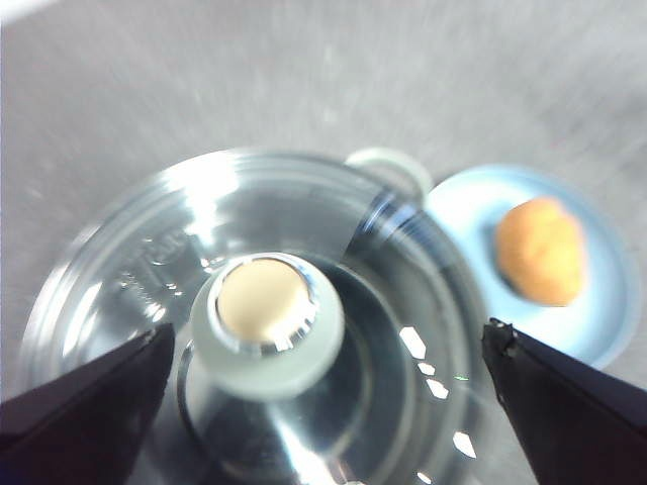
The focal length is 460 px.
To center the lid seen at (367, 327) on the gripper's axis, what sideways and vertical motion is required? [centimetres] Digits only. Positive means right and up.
(2.8, -11.0)
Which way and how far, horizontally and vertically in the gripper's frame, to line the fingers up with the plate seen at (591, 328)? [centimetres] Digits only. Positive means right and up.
(22.3, -13.5)
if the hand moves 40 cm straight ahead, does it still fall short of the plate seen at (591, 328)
No.
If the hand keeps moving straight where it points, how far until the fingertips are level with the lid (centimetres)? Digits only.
18.8
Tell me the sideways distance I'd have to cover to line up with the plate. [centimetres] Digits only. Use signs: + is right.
22.3
